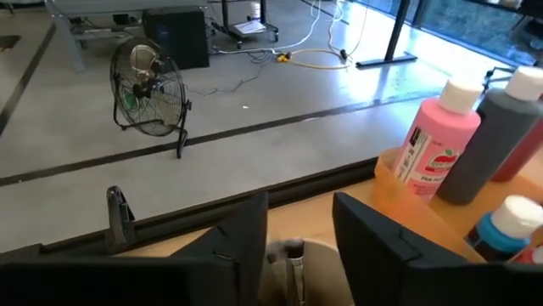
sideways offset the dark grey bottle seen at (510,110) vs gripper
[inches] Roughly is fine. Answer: right: 8
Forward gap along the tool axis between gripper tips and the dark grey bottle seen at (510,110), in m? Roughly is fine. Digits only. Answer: 0.16
